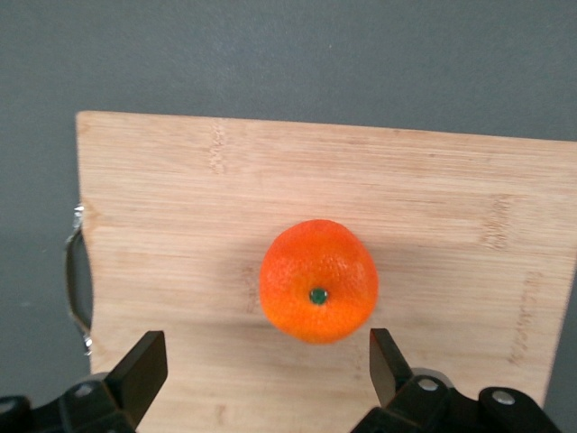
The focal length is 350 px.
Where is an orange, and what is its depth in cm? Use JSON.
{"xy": [319, 277], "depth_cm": 17.8}
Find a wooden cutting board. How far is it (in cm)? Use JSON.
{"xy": [463, 218], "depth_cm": 22.3}
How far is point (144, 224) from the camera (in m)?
0.23
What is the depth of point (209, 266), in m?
0.24
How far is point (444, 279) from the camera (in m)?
0.23
